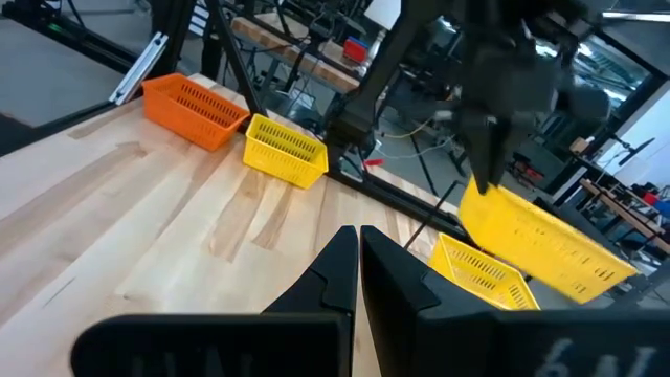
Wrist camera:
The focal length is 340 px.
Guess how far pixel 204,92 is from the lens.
That's 24.7 in.
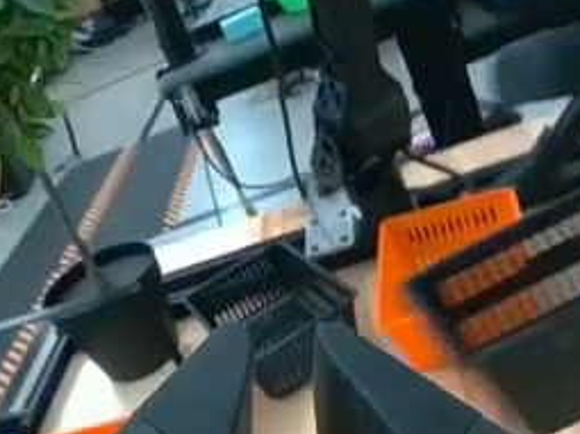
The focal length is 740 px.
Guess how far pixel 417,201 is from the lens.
That's 29.4 in.
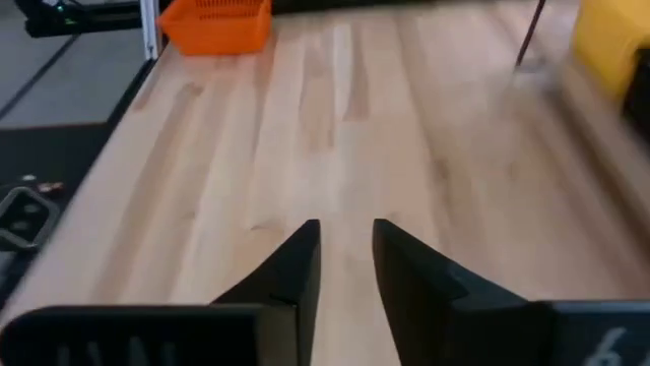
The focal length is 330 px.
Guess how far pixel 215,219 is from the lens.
That's 12.1 in.
